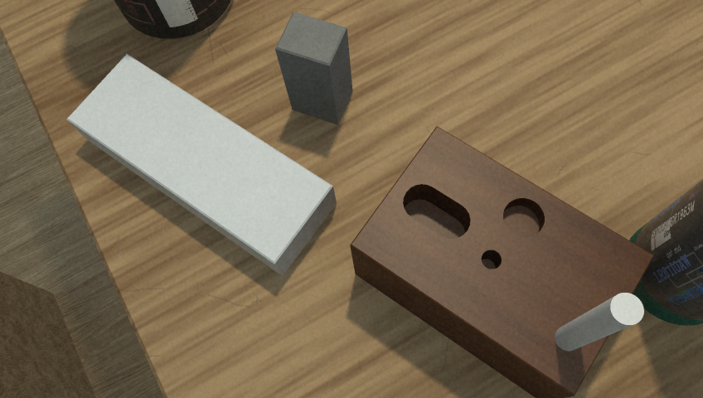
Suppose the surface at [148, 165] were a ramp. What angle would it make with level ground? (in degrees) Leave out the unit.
0
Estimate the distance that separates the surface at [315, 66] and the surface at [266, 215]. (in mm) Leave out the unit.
71
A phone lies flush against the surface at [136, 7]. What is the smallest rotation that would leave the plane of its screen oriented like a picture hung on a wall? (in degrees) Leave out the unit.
0
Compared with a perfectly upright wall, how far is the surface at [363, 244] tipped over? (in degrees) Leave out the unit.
90
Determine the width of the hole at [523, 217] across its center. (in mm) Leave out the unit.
17
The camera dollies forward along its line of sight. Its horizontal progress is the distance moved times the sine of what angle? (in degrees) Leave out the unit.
20
